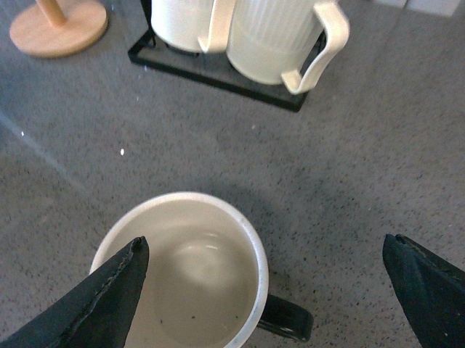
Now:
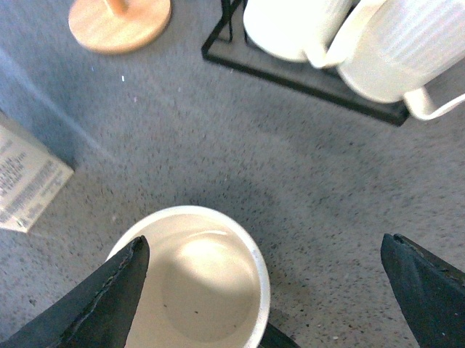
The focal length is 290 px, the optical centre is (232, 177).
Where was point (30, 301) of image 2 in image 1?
out of view
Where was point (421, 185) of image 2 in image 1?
[311, 159]
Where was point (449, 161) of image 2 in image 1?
[337, 139]
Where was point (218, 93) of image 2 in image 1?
[140, 88]
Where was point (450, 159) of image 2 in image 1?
[337, 138]
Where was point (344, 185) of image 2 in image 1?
[243, 161]
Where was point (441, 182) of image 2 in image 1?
[329, 156]
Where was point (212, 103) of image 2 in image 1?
[133, 96]
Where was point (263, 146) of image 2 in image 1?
[174, 130]
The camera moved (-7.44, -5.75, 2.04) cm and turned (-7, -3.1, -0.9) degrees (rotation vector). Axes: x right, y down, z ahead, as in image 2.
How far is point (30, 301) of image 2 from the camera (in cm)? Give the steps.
Match in image 1: out of view, so can't triangulate
Depth by eye ≈ 25.0 cm
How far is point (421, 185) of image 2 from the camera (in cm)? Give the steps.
Match in image 1: (311, 159)
Lens distortion: small
With the camera's turn undone = (311, 159) rotated by (7, 3.1, 0.9) degrees = (330, 124)
Parallax in x = 330 - 421 = -91 px
Pixels from centre = 330 - 232 = 98 px
Depth = (focal length × move right - pixels from centre × move ahead) / parallax = (290 × (-7.44) - 98 × 2.04) / (-91) = (-2157.6 - 199.92) / (-91) = -2357.52 / (-91) = 25.9 cm
